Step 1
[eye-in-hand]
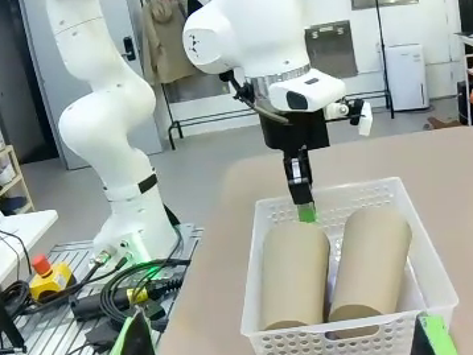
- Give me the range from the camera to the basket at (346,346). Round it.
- 0.4 m
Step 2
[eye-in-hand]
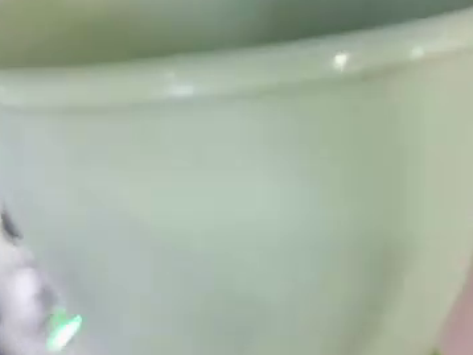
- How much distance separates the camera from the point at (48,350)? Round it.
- 0.6 m
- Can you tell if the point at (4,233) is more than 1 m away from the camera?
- No
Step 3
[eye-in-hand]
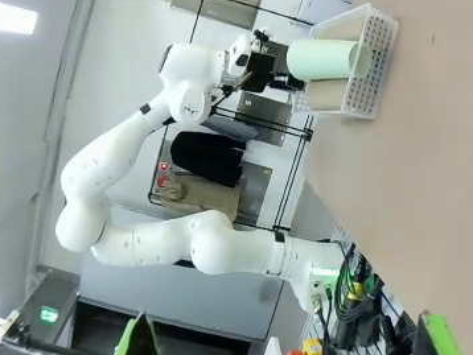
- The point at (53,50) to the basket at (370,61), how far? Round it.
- 3.5 m
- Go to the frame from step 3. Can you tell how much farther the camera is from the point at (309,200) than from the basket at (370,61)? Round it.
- 3.3 m
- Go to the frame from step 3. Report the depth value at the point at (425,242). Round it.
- 0.6 m
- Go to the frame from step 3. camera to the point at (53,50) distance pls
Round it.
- 3.8 m
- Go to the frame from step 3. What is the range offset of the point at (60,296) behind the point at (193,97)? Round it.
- 3.5 m
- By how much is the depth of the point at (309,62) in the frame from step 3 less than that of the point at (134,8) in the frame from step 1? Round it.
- 2.8 m
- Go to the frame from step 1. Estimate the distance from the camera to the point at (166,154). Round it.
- 4.1 m
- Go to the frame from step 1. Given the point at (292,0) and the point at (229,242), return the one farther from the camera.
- The point at (229,242)
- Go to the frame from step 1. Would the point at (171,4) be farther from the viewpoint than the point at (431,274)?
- Yes
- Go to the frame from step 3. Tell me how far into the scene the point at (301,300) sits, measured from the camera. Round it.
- 1.2 m
